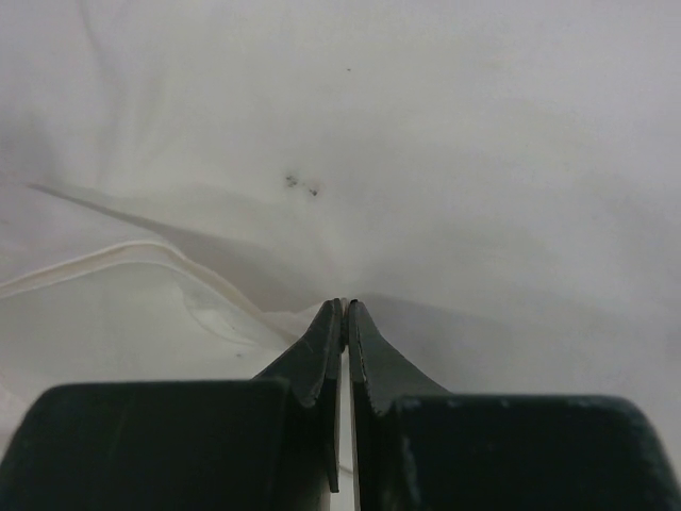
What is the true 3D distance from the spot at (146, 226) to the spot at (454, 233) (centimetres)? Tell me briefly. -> Just about 13.9 cm.
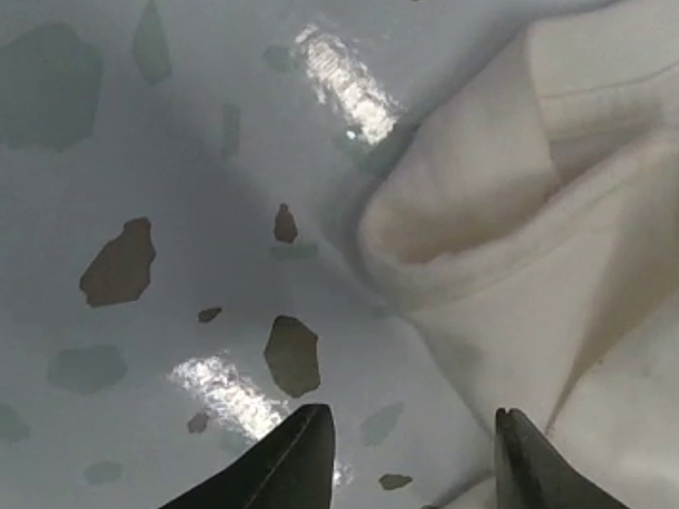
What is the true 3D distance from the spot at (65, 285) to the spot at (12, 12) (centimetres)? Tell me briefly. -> Just about 5.1 cm.
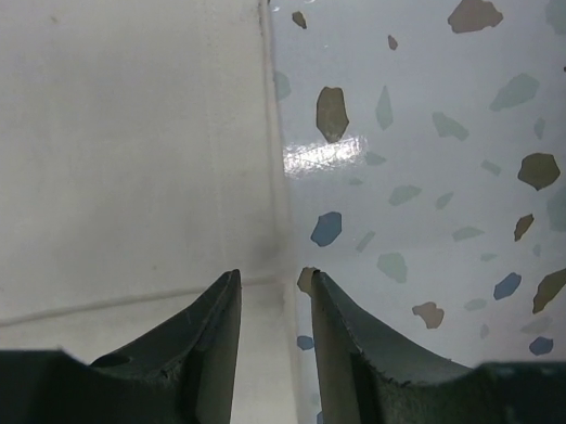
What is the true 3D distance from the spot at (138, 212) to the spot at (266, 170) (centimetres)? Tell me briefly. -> Just about 5.0 cm.
